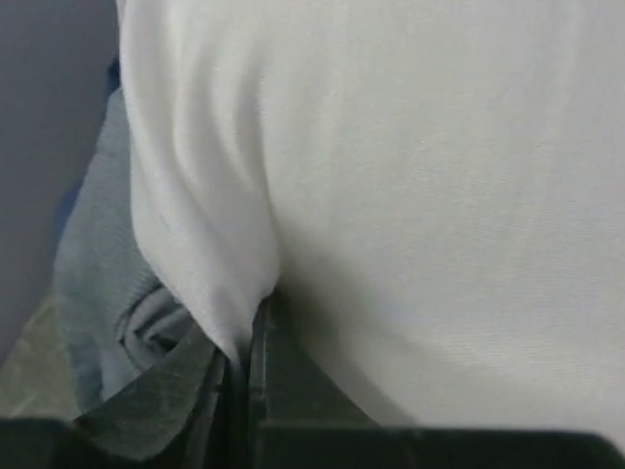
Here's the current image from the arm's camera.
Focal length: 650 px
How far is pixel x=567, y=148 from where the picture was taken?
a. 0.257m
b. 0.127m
b
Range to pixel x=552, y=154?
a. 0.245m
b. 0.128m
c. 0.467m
b
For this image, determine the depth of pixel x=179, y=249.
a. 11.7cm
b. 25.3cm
a
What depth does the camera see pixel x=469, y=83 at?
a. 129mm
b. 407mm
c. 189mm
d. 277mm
a
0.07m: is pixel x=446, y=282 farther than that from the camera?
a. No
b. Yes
b
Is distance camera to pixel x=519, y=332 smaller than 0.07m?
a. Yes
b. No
b
